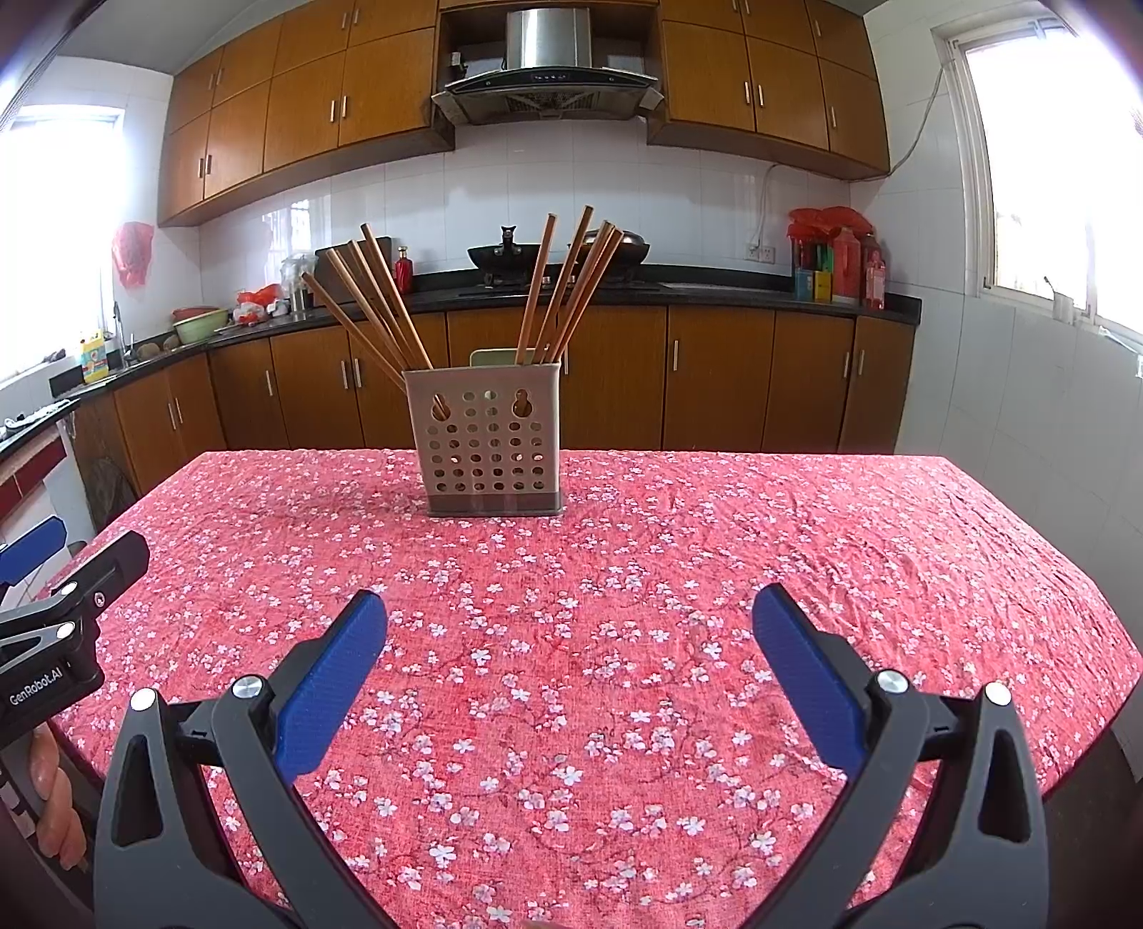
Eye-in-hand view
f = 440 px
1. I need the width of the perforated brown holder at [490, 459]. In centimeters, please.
13.0 cm
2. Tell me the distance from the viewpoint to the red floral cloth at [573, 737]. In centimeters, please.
20.7 cm
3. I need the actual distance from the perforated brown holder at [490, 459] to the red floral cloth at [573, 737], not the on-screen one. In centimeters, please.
25.1 cm
